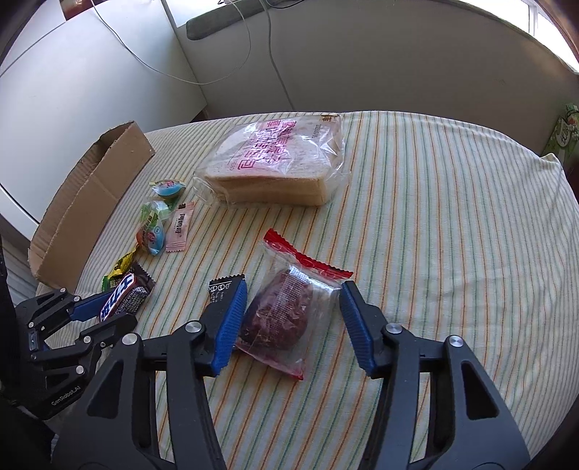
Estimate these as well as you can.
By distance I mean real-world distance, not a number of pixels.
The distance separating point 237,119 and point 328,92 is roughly 14.2 inches.
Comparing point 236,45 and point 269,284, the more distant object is point 236,45.
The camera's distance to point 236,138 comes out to 7.1 inches.
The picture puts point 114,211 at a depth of 9.0 inches.
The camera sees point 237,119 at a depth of 10.4 inches.
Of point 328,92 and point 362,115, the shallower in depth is point 362,115.
